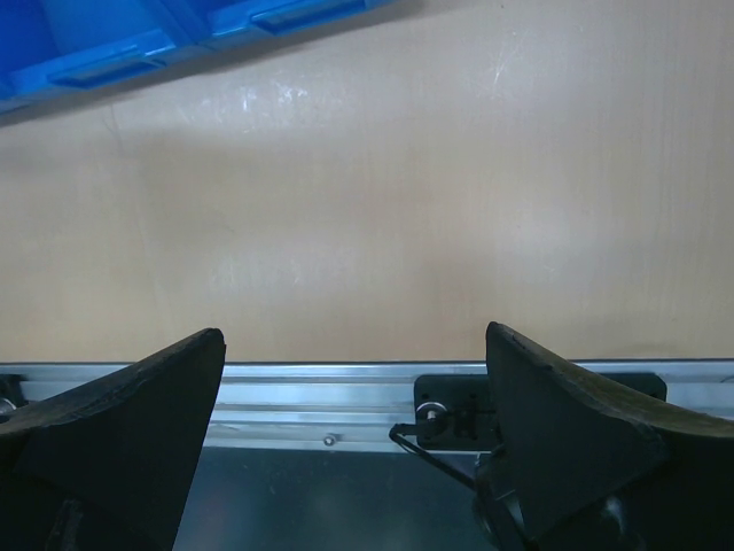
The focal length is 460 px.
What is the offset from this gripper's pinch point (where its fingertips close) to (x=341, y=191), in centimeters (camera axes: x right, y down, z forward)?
(-1.7, -8.7, 20.3)

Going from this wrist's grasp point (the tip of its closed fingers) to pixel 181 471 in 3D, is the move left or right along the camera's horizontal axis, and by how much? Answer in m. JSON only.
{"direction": "left", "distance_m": 0.044}

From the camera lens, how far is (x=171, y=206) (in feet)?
1.24

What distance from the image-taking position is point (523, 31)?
0.30 meters

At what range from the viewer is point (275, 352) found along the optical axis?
0.40m

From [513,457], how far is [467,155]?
255 mm

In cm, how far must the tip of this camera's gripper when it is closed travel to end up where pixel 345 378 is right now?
25.9

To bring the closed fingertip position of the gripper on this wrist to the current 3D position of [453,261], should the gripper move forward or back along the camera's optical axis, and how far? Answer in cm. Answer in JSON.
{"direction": "forward", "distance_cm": 20.5}

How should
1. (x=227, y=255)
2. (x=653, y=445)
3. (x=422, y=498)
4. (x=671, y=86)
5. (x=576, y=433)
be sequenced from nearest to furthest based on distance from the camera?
(x=653, y=445), (x=576, y=433), (x=671, y=86), (x=227, y=255), (x=422, y=498)

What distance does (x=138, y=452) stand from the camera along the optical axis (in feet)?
0.32

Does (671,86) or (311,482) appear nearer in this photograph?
(671,86)

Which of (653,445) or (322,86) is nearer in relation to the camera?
(653,445)

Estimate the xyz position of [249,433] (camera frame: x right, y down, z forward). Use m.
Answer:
(-0.115, 0.148, 0.432)

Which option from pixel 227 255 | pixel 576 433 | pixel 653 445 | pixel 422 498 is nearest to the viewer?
pixel 653 445

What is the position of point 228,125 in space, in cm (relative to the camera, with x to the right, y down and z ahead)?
(-11.0, -11.9, 35.2)

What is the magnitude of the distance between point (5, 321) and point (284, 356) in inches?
11.28

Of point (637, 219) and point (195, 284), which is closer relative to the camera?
point (637, 219)

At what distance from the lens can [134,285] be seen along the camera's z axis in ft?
1.33

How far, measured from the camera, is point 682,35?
29.1cm

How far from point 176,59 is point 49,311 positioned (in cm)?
27.6

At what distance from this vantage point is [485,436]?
1.282 ft

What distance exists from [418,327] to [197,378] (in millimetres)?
261

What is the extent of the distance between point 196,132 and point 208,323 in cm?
16.2

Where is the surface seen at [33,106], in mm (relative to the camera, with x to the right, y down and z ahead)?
(-278, -143, 371)

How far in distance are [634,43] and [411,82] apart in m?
0.15

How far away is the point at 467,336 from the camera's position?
1.215 ft

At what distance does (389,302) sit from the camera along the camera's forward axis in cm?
37.2
